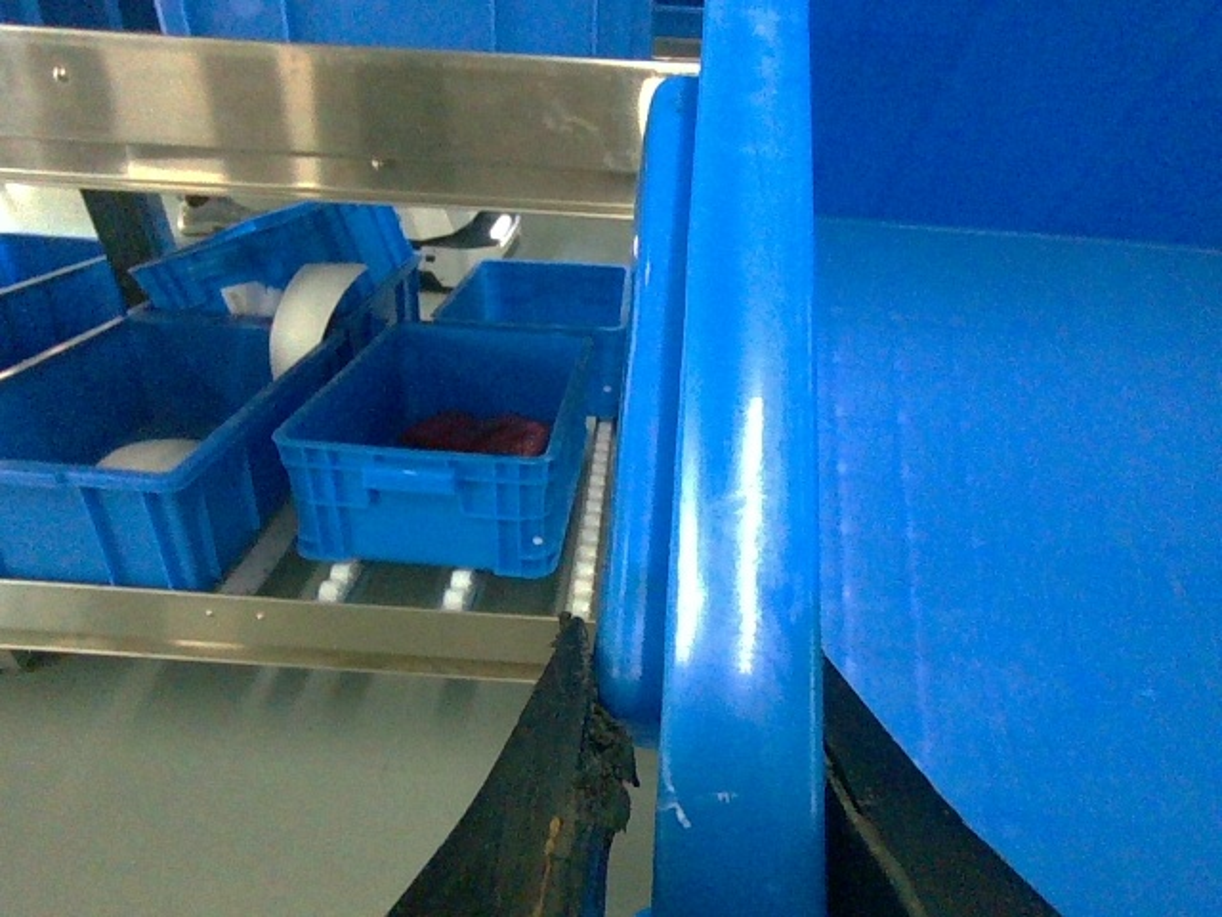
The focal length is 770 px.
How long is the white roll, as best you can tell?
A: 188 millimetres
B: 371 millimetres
A
